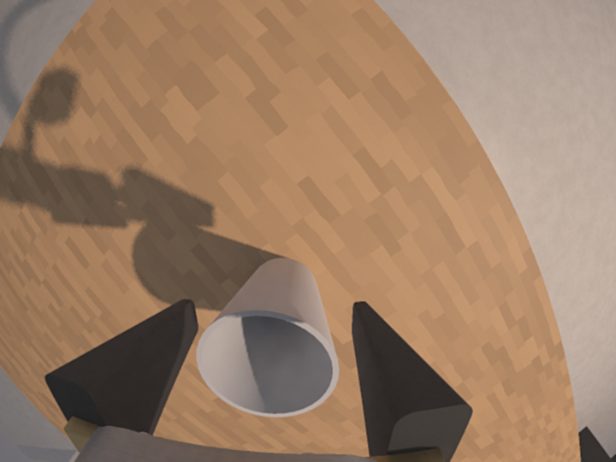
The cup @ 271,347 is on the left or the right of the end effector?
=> Left, judging by the image.
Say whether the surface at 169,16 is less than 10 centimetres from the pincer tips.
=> no
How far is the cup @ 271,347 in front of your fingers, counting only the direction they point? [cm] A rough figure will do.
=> It's 6 centimetres.
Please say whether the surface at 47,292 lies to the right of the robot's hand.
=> no
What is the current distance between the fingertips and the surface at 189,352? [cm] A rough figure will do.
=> About 18 centimetres from the surface at 189,352.
